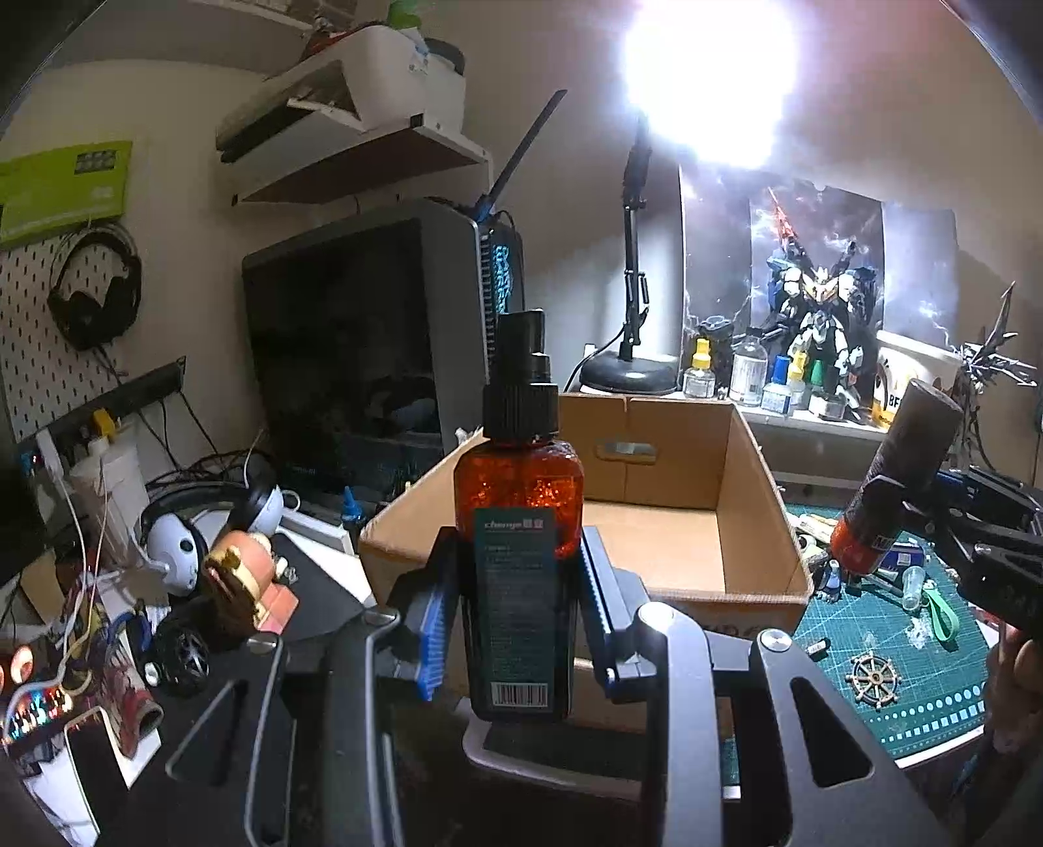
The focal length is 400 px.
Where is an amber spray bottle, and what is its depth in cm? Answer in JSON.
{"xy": [519, 483], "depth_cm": 10.3}
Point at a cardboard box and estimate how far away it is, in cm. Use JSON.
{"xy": [682, 498], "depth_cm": 49.6}
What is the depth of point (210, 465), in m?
0.64
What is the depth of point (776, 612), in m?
0.15
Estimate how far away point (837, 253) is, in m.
0.48
